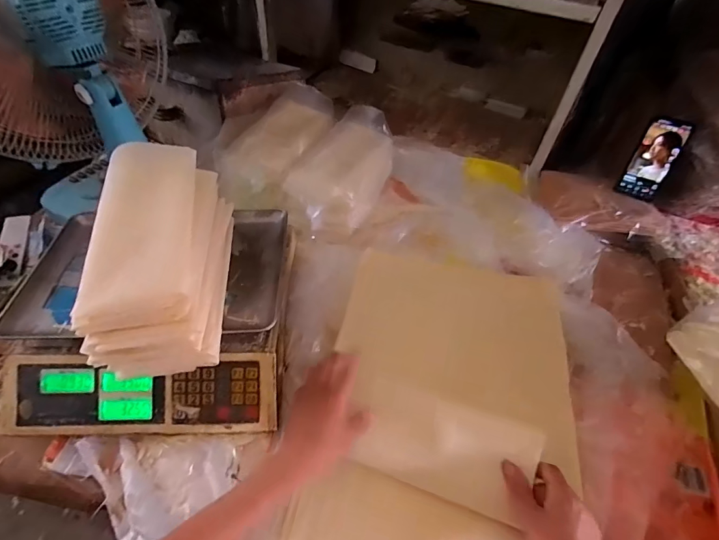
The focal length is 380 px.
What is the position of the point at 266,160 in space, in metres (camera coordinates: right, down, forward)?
(-0.169, -0.200, 0.696)

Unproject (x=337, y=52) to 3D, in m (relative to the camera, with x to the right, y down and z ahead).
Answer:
(-0.071, -0.704, 1.239)

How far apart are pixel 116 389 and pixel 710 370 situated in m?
0.728

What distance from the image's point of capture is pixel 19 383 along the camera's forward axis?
1.540 feet

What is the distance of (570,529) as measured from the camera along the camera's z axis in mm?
360

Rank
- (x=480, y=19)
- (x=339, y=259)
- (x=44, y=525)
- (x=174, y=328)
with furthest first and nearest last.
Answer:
(x=480, y=19) → (x=44, y=525) → (x=339, y=259) → (x=174, y=328)

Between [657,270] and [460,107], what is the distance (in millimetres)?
706

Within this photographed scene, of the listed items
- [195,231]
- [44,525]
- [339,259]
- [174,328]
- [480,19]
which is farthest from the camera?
[480,19]

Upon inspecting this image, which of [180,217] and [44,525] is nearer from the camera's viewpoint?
[180,217]

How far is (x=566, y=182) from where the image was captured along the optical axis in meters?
0.823

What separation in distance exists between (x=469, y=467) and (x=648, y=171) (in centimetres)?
71.0

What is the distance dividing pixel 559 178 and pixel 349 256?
512 mm

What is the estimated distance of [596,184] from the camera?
32.01 inches

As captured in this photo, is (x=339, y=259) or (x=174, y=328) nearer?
(x=174, y=328)

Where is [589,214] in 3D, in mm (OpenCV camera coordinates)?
(459, -111, 764)

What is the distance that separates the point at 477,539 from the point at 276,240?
17.64 inches

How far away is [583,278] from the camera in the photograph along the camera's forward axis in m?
0.672

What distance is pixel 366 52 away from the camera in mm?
1259

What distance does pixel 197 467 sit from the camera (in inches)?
17.63

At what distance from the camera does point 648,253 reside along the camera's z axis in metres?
0.744

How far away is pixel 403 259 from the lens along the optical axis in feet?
2.231

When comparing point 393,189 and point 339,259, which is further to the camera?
point 393,189

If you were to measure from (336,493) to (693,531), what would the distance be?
0.438 metres
